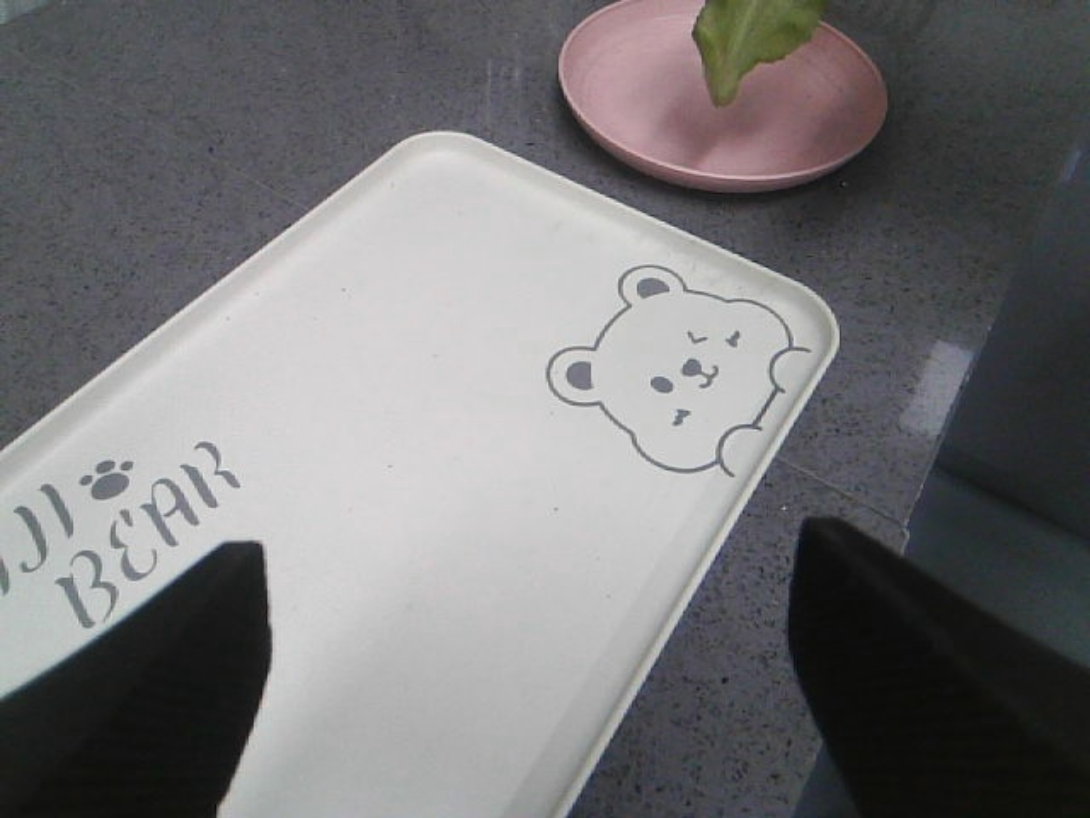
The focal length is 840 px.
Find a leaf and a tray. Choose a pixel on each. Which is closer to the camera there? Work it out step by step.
Leaf: at (751, 36), depth: about 42.2 cm
Tray: at (428, 428), depth: about 37.8 cm
Compare the depths: 37.8 < 42.2
Closer to the camera: tray
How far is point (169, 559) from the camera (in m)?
0.338
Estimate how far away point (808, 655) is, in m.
0.117
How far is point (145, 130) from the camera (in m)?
0.514
